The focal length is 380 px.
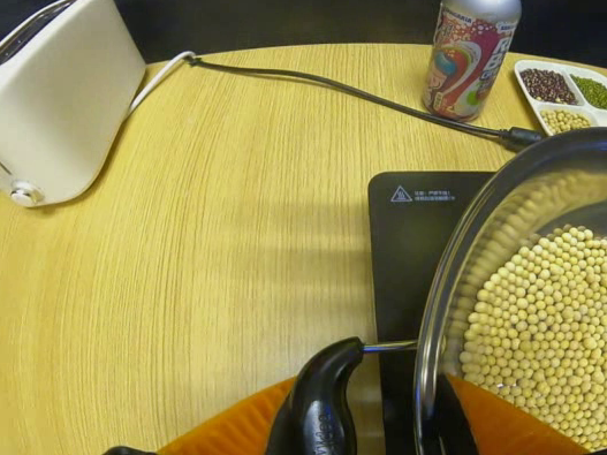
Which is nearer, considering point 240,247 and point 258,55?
point 240,247

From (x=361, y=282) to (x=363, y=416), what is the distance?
0.111 meters

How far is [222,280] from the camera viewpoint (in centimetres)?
28.5

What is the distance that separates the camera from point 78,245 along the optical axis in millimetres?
320

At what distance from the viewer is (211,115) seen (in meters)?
0.372

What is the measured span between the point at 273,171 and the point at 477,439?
0.286 meters

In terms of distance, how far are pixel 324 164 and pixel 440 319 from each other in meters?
0.233

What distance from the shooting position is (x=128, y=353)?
0.879 ft

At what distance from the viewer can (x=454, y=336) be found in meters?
0.154

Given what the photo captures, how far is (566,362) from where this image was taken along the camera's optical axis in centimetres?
14.3

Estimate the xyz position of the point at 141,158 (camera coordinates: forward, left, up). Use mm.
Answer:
(359, 175, 81)

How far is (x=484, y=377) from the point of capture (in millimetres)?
150

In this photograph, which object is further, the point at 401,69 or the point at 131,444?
the point at 401,69

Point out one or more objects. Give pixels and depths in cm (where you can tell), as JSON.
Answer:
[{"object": "white toaster", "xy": [45, 97]}, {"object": "bottle", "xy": [473, 40], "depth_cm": 22.6}, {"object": "black induction cooktop", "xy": [414, 236]}]

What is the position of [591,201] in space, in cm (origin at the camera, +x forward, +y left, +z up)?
(15.9, -15.9, 1.8)

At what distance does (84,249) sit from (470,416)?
352 millimetres

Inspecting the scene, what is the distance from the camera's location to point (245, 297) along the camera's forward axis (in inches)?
10.87
